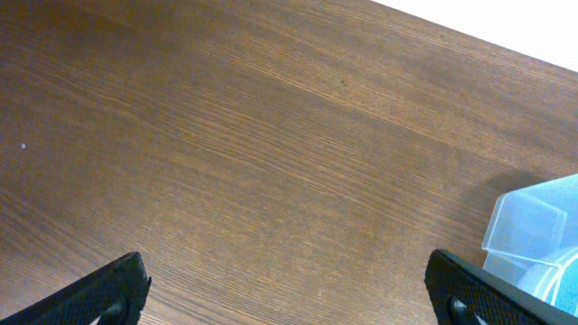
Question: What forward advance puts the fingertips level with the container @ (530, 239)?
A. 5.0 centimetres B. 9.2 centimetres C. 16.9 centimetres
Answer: C.

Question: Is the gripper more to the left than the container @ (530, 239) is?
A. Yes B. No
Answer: A.

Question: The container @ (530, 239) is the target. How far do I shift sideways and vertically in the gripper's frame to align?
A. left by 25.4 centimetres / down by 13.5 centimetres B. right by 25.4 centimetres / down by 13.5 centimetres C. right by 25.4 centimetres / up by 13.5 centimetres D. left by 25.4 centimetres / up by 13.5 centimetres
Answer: B.

